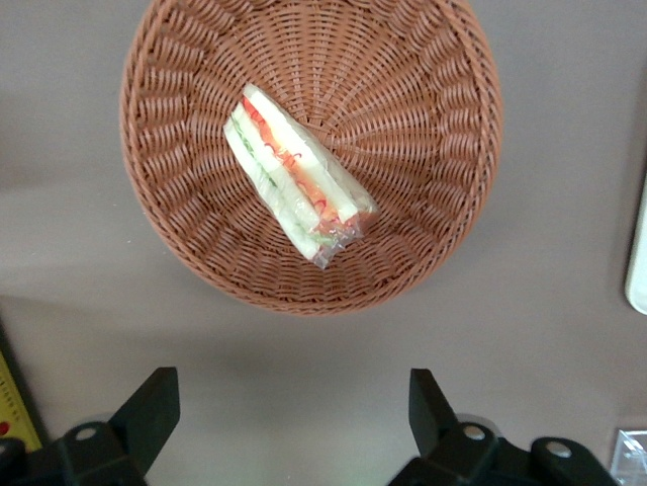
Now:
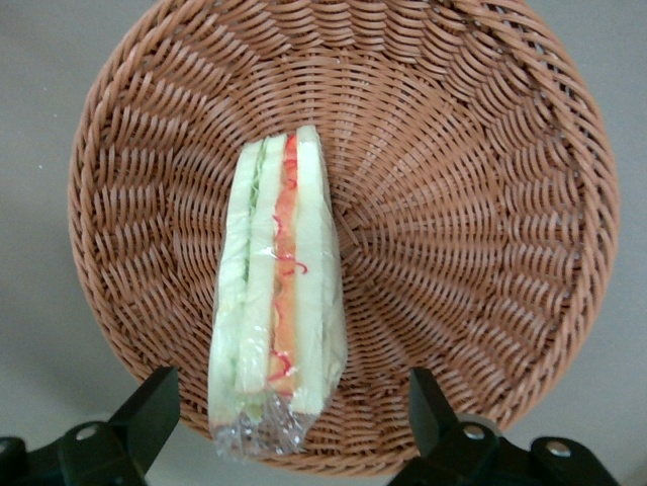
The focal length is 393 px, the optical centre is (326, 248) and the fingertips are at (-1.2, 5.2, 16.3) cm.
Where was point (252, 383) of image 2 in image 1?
[313, 224]
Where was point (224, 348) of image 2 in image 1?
[289, 221]
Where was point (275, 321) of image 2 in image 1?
[303, 189]
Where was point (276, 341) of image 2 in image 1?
[311, 197]
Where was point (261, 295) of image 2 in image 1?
[287, 184]
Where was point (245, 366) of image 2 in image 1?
[304, 220]
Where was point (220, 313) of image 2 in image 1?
[274, 210]
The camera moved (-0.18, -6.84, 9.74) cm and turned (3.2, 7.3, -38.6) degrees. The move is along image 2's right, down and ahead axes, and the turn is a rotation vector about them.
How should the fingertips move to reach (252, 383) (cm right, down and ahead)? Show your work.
Match in image 1: (313, 224)
Lens distortion: small
Without the rotation = (313, 224) rotated by (-3.2, -7.3, 38.6) degrees = (277, 225)
Parallax in y = 225 − 383 = -158 px
Pixels from centre = 225 − 248 = -23 px
Depth = (focal length × move down − pixels from centre × move ahead) / parallax = (393 × (-6.84) − (-23) × 9.74) / (-158) = (-2688.12 − (-224.02)) / (-158) = -2464.1 / (-158) = 15.6 cm
Right of the camera = (x − centre x) × depth / focal length = (252 − 326) × 15.6 / 393 = -2.9 cm
Down from the camera = (y − centre y) × depth / focal length = (383 − 248) × 15.6 / 393 = 5.4 cm
From the fingertips = (right, down, depth) − fingertips = (-2.9, 5.4, 15.6) − (-1.2, 5.2, 16.3) = (-1.7, 0.2, -0.7) cm
Would closing now pinch that exact spot? yes
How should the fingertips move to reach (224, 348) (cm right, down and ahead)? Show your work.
Match in image 1: (289, 221)
Lens distortion: small
Without the rotation = (289, 221) rotated by (-3.2, -7.3, 38.6) degrees = (260, 207)
Parallax in y = 207 − 348 = -141 px
Pixels from centre = 207 − 248 = -41 px
Depth = (focal length × move down − pixels from centre × move ahead) / parallax = (393 × (-6.84) − (-41) × 9.74) / (-141) = (-2688.12 − (-399.34)) / (-141) = -2288.78 / (-141) = 16.2 cm
Right of the camera = (x − centre x) × depth / focal length = (224 − 326) × 16.2 / 393 = -4.2 cm
Down from the camera = (y − centre y) × depth / focal length = (348 − 248) × 16.2 / 393 = 4.1 cm
From the fingertips = (right, down, depth) − fingertips = (-4.2, 4.1, 16.2) − (-1.2, 5.2, 16.3) = (-3.0, -1.1, -0.1) cm
Would closing now pinch that exact spot? maybe
